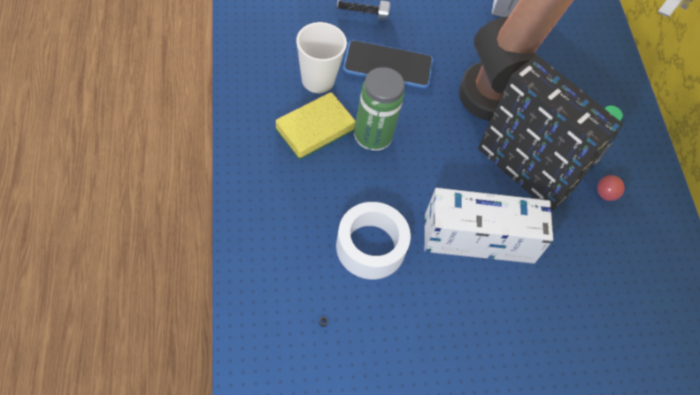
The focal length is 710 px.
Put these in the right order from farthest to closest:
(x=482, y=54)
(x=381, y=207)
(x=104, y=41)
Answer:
(x=104, y=41) → (x=482, y=54) → (x=381, y=207)

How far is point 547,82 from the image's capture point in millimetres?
1057

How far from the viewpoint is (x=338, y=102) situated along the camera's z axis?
122.1cm

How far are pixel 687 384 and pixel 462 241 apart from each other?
15.58 inches

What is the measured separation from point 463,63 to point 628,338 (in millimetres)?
567

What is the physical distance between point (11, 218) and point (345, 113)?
4.001ft

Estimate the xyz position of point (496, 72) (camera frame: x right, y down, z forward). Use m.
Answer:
(0.237, -0.203, 1.150)

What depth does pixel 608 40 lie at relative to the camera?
139.1 centimetres

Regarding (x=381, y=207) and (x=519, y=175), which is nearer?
(x=381, y=207)

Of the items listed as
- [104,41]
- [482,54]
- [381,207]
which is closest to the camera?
[381,207]

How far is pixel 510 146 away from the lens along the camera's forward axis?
3.811ft

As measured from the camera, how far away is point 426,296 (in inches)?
42.98

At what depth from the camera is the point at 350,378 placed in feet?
3.344

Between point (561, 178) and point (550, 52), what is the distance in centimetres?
35.4

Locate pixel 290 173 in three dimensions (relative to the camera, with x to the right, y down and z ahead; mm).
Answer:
(-98, -39, 1175)

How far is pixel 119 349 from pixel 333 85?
988 millimetres

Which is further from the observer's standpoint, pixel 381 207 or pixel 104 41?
pixel 104 41

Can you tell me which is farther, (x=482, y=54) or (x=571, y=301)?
(x=482, y=54)

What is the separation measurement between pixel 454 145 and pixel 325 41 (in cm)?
28.7

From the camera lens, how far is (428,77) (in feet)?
4.236

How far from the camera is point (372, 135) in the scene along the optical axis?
1.169 metres

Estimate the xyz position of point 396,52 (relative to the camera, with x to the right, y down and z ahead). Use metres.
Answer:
(0.085, -0.267, 1.312)

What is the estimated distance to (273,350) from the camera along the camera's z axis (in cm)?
102.8
